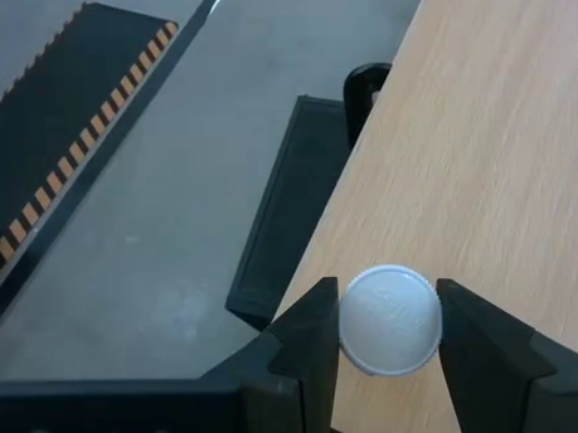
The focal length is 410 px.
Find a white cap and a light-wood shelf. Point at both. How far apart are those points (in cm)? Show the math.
White cap: at (388, 321), depth ≈ 9.8 cm
Light-wood shelf: at (549, 146), depth ≈ 18.4 cm
Difference across the image ≈ 10.0 cm
Depth difference = 18.4 − 9.8 = 8.6 cm
Total distance = √(difference across the image² + depth difference²) = √(10.0² + 8.6²) = 13.2 cm
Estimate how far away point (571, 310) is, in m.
0.16
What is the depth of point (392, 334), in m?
0.10
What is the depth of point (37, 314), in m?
1.25
